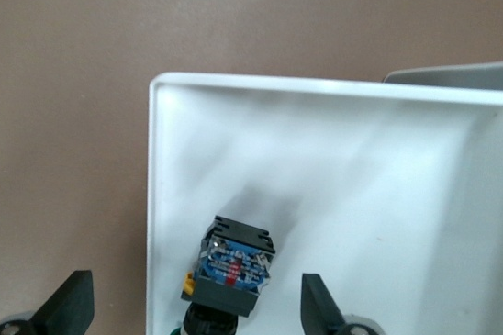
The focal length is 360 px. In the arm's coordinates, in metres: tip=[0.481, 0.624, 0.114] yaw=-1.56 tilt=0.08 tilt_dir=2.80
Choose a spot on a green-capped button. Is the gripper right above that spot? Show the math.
Green-capped button: at (227, 294)
Going straight down, the gripper lands at: (202, 263)
Error right in the image ≈ 0.013 m
Error up in the image ≈ -0.016 m
Image right, in the arm's axes = (cos(yaw), sin(yaw)) = (cos(-1.56), sin(-1.56)) = (0.011, -1.000)
Image up, in the arm's axes = (-sin(yaw), cos(yaw)) = (1.000, 0.011)
Move = error right × image right + error up × image up = 0.013 × (0.011, -1.000) + (-0.016) × (1.000, 0.011) = (-0.016, -0.013) m
Target = tip + move = (0.481, 0.624) + (-0.016, -0.013) = (0.465, 0.611) m
Distance to move = √((-0.016)² + (-0.013)²) = 0.021 m
Lined up (within 0.02 m)? 0.021 ≥ 0.02, so no
